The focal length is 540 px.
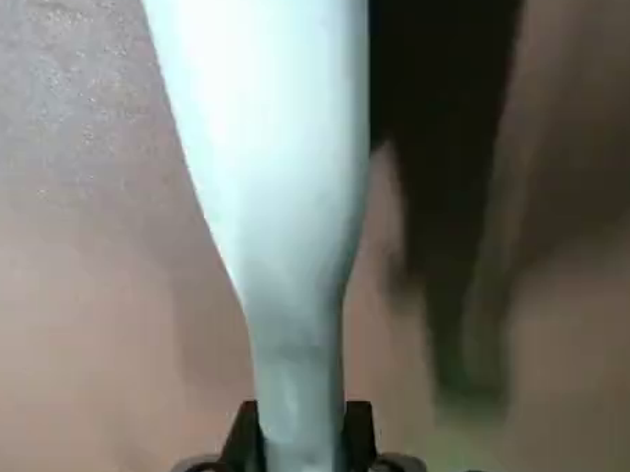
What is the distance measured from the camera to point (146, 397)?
0.801ft

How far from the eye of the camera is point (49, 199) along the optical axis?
0.187 m

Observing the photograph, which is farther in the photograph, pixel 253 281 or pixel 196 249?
pixel 196 249

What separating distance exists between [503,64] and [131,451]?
24.7 centimetres

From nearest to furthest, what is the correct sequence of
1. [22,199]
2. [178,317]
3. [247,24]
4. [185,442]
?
1. [247,24]
2. [22,199]
3. [178,317]
4. [185,442]

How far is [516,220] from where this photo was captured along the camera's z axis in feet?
0.541

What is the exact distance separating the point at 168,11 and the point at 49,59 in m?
0.071

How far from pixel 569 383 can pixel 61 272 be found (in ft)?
0.652

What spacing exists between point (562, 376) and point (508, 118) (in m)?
0.110

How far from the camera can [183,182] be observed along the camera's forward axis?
6.87 inches

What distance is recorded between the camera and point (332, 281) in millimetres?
126

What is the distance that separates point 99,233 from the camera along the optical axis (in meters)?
0.193

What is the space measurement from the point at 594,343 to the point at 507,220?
0.211 feet

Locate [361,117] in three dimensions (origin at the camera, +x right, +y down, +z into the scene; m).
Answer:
(0.011, -0.027, 0.121)

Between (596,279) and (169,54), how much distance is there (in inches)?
5.77

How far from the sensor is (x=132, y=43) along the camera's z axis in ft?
0.494

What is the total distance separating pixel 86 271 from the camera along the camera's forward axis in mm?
204

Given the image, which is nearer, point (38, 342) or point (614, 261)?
point (614, 261)

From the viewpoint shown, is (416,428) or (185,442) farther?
(185,442)

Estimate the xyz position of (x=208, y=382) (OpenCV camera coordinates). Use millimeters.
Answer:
(-45, 63, 232)

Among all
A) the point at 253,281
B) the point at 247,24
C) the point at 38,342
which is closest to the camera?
the point at 247,24

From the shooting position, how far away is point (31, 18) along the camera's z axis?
0.151 metres

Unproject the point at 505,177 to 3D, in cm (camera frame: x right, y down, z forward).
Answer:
(5.7, -1.8, 15.7)
